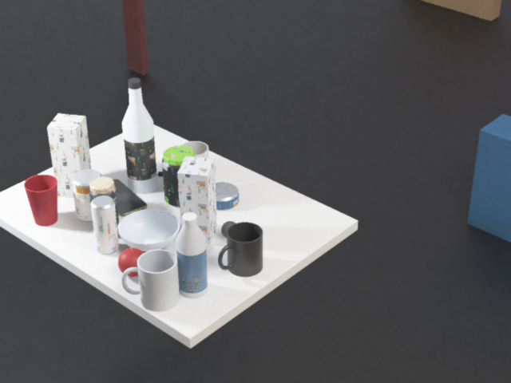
[request] Can you tell how far the mug @ (x=156, y=280) is from the camera?
[A] 7 feet
[B] 3 feet
[C] 28 feet
[D] 14 feet
[reply] A
[request] If I'm looking through this camera, how far away is the bowl?
[A] 8 feet
[B] 15 feet
[C] 4 feet
[D] 2 feet
[reply] A
[request] Could you estimate how far the bottle @ (x=192, y=258) is from the camera?
[A] 7 feet
[B] 4 feet
[reply] A
